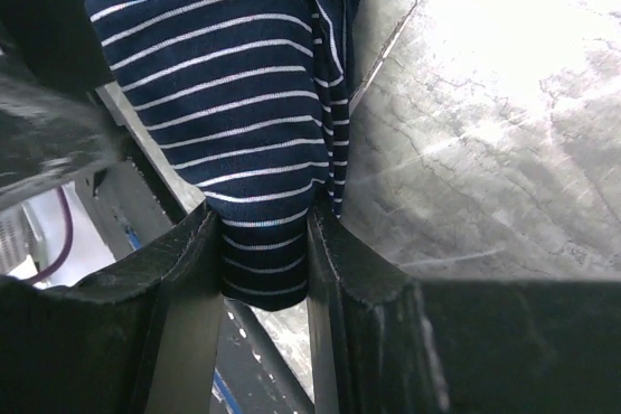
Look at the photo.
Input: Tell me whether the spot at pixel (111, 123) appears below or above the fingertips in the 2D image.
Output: above
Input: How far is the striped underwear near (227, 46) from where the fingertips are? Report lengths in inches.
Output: 2.4 in
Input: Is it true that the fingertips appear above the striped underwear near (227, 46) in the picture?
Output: no
